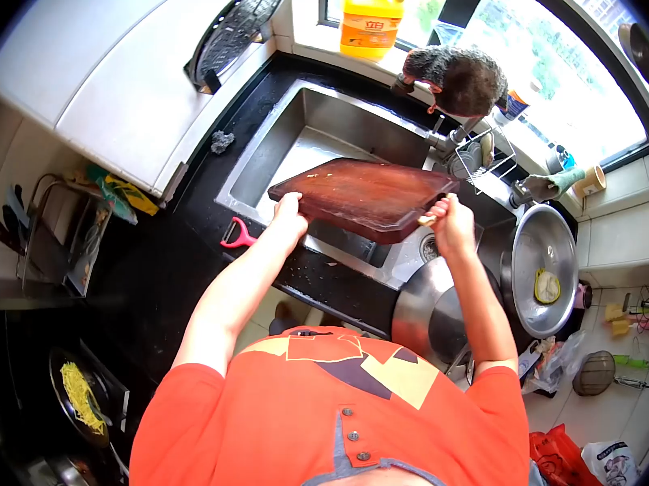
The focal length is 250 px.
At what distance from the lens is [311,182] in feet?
1.959

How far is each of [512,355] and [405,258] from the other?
449 mm

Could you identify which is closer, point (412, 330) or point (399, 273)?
point (412, 330)

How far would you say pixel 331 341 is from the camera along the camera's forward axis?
0.315 m

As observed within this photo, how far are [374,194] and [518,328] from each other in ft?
1.736

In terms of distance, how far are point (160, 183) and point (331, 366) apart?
1.676 feet

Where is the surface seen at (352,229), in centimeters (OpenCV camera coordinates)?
(4.4, -2.2, 39.9)

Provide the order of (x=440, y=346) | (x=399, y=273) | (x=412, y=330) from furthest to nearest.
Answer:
(x=399, y=273)
(x=412, y=330)
(x=440, y=346)

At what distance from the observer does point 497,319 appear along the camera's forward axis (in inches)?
12.04

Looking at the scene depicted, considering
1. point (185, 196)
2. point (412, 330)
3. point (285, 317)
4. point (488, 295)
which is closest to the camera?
point (488, 295)

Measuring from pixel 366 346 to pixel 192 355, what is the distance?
0.231 meters

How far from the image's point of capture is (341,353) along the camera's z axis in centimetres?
29.1

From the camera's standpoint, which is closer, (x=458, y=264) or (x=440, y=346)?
(x=458, y=264)

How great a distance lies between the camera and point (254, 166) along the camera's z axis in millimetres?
603

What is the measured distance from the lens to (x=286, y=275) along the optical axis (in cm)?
53.3

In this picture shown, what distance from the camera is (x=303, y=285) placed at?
1.721ft

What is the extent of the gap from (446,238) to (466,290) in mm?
88

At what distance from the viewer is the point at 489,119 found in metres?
0.508

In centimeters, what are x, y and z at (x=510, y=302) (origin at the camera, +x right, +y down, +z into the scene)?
(47.4, 14.7, 49.4)

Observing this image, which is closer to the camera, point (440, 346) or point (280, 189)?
point (440, 346)

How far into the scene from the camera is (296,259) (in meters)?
0.541

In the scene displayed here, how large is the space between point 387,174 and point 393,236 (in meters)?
0.247

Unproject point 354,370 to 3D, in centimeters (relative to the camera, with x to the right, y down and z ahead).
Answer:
(3.5, 15.0, 26.5)
